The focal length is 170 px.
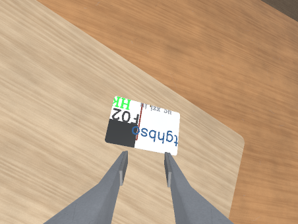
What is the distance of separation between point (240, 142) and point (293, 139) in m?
0.117

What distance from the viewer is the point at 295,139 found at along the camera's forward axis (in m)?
0.285

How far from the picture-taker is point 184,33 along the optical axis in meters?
0.264

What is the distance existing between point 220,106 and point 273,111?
11.1 centimetres

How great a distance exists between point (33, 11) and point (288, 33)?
1.582 ft

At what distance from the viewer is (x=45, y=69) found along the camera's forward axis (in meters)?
0.176

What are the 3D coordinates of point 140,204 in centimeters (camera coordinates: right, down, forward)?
(-0.8, 9.3, 17.2)

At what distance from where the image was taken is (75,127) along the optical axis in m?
0.170

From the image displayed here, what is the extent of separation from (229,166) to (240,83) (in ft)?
0.444

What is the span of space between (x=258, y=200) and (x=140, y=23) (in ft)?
0.944

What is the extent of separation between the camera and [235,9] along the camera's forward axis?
1.092ft

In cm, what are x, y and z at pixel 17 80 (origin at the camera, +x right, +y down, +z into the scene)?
(-12.9, -3.1, 16.4)

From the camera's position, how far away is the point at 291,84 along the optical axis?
327mm

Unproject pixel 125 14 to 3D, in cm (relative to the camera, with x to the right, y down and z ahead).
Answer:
(-3.3, -13.4, 23.3)

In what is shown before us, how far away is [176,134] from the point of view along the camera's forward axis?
209mm

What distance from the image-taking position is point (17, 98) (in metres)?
0.159

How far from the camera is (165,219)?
177 millimetres
